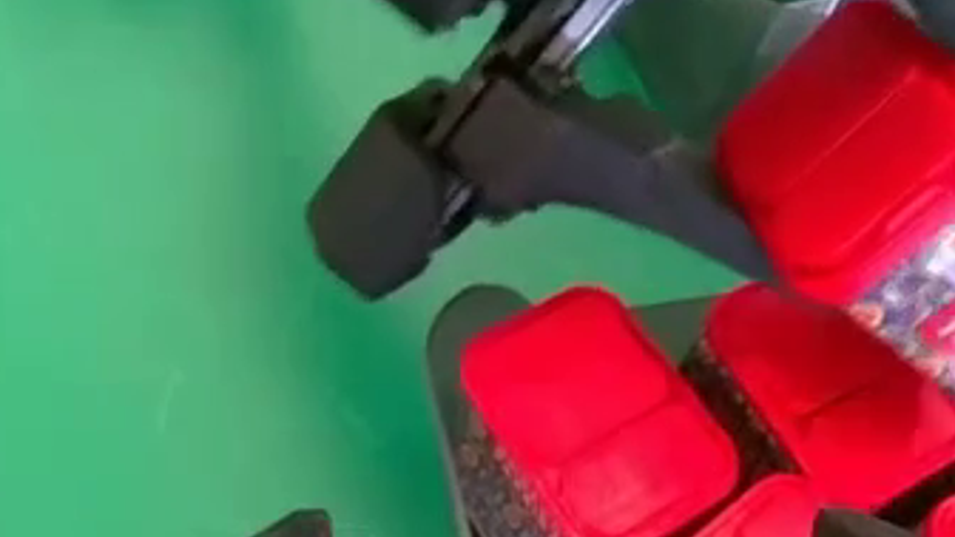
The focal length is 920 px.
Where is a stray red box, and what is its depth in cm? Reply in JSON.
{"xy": [598, 461], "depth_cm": 21.9}
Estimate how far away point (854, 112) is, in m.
0.18
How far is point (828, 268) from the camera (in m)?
0.18
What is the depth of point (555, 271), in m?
0.34
